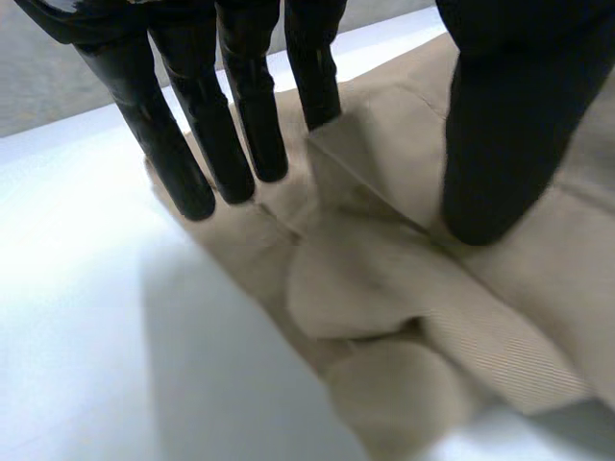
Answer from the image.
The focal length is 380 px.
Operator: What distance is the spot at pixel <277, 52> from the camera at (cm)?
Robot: 60.7 centimeters.
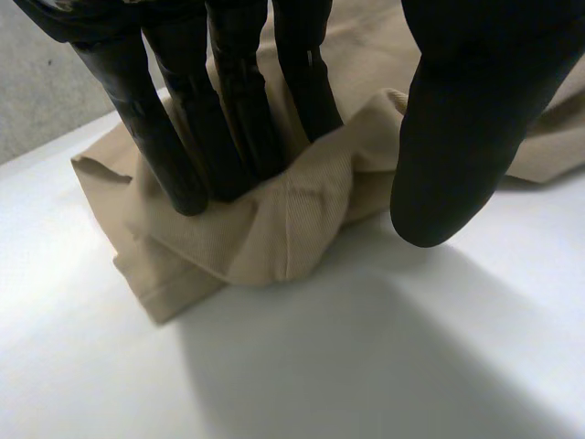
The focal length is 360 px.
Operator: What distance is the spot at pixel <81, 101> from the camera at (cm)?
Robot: 58.4 centimeters.
